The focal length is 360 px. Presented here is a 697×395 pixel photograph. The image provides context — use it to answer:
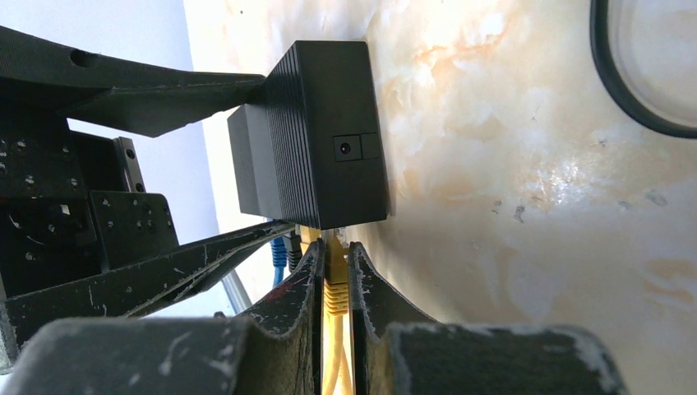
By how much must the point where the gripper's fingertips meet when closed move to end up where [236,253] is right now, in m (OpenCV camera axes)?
(-0.048, 0.004, 0.014)

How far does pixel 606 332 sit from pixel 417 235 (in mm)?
62

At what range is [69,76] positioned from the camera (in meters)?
0.14

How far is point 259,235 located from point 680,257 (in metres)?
0.14

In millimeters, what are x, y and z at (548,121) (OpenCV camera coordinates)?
(44, -17, 77)

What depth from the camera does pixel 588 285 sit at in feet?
0.25

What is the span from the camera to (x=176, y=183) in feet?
2.01

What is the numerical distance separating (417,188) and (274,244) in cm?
11.6

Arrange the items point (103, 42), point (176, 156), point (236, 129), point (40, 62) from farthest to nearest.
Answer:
point (176, 156), point (103, 42), point (236, 129), point (40, 62)

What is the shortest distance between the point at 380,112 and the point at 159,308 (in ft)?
0.40

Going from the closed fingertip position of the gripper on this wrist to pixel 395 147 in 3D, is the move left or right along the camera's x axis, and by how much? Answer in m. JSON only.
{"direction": "right", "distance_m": 0.021}

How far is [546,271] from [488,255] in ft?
0.06

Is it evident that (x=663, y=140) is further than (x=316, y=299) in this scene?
No

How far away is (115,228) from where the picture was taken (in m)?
0.16

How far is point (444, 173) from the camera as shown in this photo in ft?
0.36

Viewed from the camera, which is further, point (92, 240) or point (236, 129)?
point (236, 129)

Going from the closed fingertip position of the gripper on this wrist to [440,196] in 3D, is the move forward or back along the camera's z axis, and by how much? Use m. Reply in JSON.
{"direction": "back", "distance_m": 0.037}

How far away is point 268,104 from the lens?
0.16 metres

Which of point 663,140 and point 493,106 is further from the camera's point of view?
point 493,106

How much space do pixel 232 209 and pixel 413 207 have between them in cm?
37.0

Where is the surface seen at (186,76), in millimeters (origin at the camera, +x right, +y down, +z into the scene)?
(-75, -57, 163)

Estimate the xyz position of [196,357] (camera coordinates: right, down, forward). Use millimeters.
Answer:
(-14, 14, 32)

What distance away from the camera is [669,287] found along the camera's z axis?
6.4 centimetres

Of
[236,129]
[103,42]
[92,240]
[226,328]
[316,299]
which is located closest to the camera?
[226,328]

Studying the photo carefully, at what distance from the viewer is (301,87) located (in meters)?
0.12

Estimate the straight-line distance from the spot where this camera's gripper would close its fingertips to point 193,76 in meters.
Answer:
0.10

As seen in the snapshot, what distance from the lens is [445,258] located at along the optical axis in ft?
0.38
